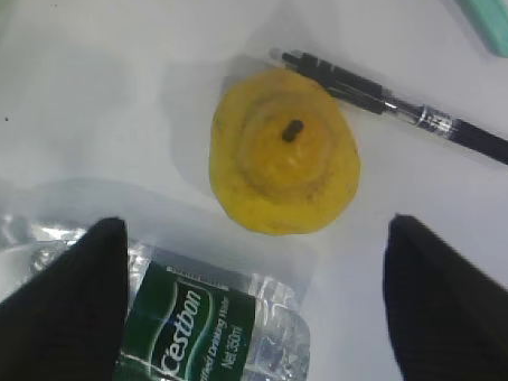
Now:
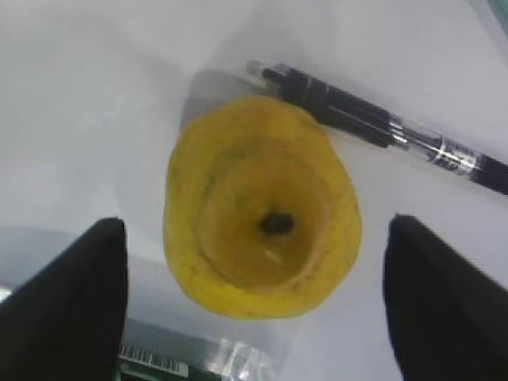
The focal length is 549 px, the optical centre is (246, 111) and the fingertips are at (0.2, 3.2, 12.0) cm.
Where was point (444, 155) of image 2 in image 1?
[426, 118]
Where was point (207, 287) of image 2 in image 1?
[244, 202]
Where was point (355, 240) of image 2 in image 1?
[354, 173]
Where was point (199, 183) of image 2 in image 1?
[237, 126]
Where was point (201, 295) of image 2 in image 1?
[239, 210]
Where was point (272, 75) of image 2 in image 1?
[289, 57]
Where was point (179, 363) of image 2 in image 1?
[221, 283]
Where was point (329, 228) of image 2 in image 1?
[333, 154]
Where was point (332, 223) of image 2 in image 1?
[335, 151]
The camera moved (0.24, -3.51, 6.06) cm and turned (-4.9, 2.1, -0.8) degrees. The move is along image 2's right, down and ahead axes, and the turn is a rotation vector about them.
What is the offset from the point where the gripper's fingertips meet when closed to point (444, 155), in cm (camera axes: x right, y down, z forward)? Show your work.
Match in image 1: (426, 118)
Lens distortion: small
Corrected for the turn = (426, 118) rotated by (4.9, -2.1, 0.8) degrees = (405, 74)
Parallax in y = 74 - 155 = -81 px
Pixels from centre = 74 - 111 = -37 px
Depth = (focal length * move down - pixels from centre * move ahead) / parallax = (549 * (-3.51) - (-37) * 6.06) / (-81) = (-1926.99 - (-224.22)) / (-81) = -1702.77 / (-81) = 21.0 cm
Right of the camera = (x - centre x) * depth / focal length = (444 - 246) * 21.0 / 549 = 7.6 cm
Down from the camera = (y - centre y) * depth / focal length = (155 - 111) * 21.0 / 549 = 1.7 cm
Offset = (right, down, depth) - fingertips = (7.6, 1.7, 21.0) - (0.2, 3.2, 12.0) = (7.4, -1.5, 9.0) cm
Between the fingers? no
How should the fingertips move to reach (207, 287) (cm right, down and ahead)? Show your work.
Match in image 1: (244, 202)
Lens distortion: small
Corrected for the turn = (244, 202) rotated by (4.9, -2.1, 0.8) degrees = (223, 154)
Parallax in y = 154 - 287 = -133 px
Pixels from centre = 154 - 111 = 43 px
Depth = (focal length * move down - pixels from centre * move ahead) / parallax = (549 * (-3.51) - 43 * 6.06) / (-133) = (-1926.99 - 260.58) / (-133) = -2187.57 / (-133) = 16.4 cm
Right of the camera = (x - centre x) * depth / focal length = (207 - 246) * 16.4 / 549 = -1.2 cm
Down from the camera = (y - centre y) * depth / focal length = (287 - 111) * 16.4 / 549 = 5.3 cm
Offset = (right, down, depth) - fingertips = (-1.2, 5.3, 16.4) - (0.2, 3.2, 12.0) = (-1.4, 2.1, 4.4) cm
Between the fingers? no
